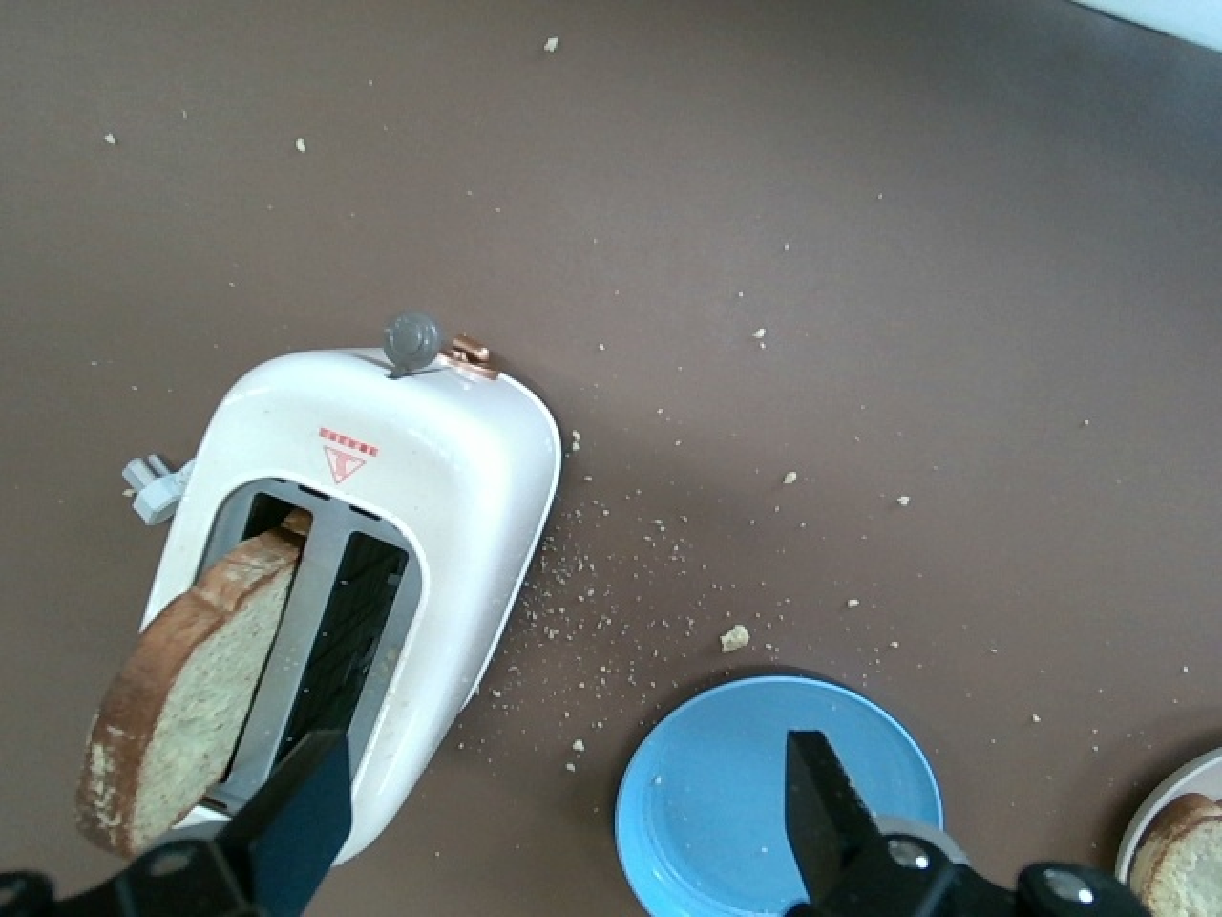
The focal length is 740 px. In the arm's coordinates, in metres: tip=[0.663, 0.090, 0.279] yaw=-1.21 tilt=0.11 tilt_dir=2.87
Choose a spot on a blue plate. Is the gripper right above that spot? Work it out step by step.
Blue plate: pixel (701, 841)
Where the gripper would land: (631, 486)
Offset right in the image ~ 0.041 m
Offset up in the image ~ -0.232 m
Image right, in the arm's axes = (cos(yaw), sin(yaw)) = (cos(-1.21), sin(-1.21)) = (0.353, -0.936)
Image up, in the arm's axes = (-sin(yaw), cos(yaw)) = (0.936, 0.353)
Move = offset right * image right + offset up * image up = 0.041 * (0.353, -0.936) + (-0.232) * (0.936, 0.353) = (-0.203, -0.120) m
New position = tip + move = (0.663, 0.090) + (-0.203, -0.120) = (0.460, -0.030) m
Distance to move = sqrt((-0.203)**2 + (-0.120)**2) = 0.236 m
Lined up (within 0.02 m)? 0.236 >= 0.02, so no
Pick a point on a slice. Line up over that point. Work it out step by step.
Slice: pixel (172, 715)
Where the gripper would land: (631, 486)
Offset right in the image ~ -0.143 m
Offset up in the image ~ -0.031 m
Image right, in the arm's axes = (cos(yaw), sin(yaw)) = (cos(-1.21), sin(-1.21)) = (0.353, -0.936)
Image up, in the arm's axes = (-sin(yaw), cos(yaw)) = (0.936, 0.353)
Move = offset right * image right + offset up * image up = -0.143 * (0.353, -0.936) + (-0.031) * (0.936, 0.353) = (-0.079, 0.123) m
New position = tip + move = (0.663, 0.090) + (-0.079, 0.123) = (0.584, 0.213) m
Distance to move = sqrt((-0.079)**2 + 0.123**2) = 0.146 m
Lined up already (within 0.02 m)? 0.146 >= 0.02, so no
